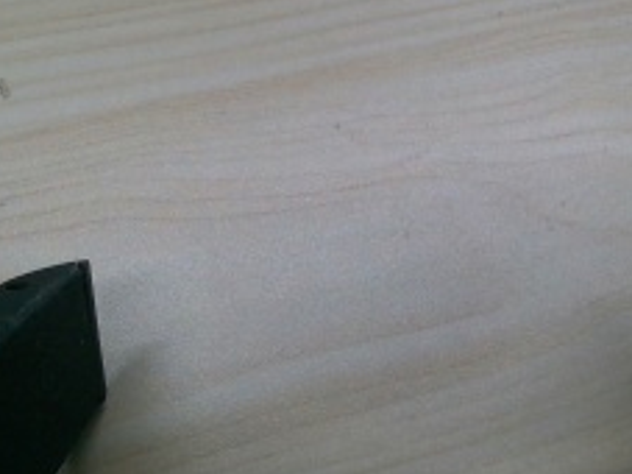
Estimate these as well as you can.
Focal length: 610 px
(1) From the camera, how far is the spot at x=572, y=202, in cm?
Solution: Depth: 11.3 centimeters.
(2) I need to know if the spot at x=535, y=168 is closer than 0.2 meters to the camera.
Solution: Yes.
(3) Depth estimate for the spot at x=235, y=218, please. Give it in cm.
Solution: Approximately 11.4 centimeters.
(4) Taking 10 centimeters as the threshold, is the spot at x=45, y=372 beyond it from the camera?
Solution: No.
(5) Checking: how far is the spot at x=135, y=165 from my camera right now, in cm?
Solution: Maybe 12.1 centimeters.
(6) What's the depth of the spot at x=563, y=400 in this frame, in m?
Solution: Somewhere near 0.095 meters.
